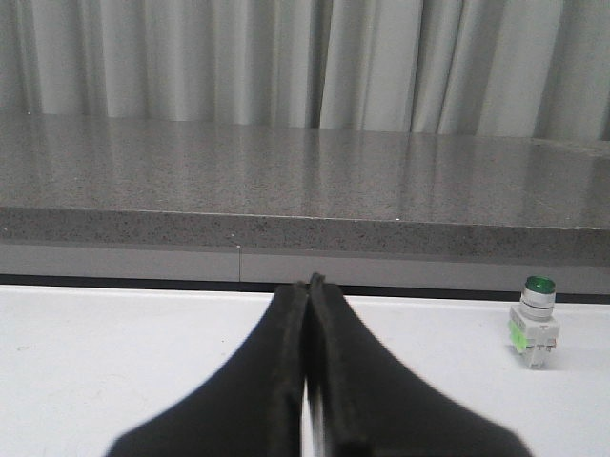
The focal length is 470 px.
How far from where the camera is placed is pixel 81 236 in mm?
519

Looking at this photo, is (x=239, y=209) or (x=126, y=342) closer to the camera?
(x=126, y=342)

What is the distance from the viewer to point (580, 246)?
52.1 centimetres

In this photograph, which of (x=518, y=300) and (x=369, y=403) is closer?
(x=369, y=403)

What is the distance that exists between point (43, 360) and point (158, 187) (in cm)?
24.6

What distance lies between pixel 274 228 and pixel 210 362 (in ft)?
0.520

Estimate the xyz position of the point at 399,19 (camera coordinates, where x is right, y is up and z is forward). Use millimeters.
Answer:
(204, 408, 1020)

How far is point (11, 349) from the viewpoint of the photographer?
0.428m

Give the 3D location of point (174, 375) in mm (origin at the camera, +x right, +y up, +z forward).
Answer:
(-112, -144, 404)

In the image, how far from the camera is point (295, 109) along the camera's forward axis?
110.1cm

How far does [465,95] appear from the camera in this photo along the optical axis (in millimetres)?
1096

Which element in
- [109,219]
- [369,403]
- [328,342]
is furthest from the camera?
[109,219]

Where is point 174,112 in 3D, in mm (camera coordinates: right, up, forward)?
(-306, 222, 1098)

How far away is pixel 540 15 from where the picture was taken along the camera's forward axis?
1.043 metres

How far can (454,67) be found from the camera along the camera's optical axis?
1065mm

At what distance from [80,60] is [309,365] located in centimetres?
117.0

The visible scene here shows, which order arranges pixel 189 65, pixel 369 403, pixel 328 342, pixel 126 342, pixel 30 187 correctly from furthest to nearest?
pixel 189 65 → pixel 30 187 → pixel 126 342 → pixel 328 342 → pixel 369 403

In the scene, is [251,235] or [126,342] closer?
[126,342]

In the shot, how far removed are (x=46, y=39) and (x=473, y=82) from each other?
96.6 cm

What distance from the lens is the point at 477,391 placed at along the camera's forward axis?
15.73 inches

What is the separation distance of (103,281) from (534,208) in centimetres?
51.9

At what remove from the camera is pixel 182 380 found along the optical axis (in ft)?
1.304

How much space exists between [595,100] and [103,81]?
45.43 inches
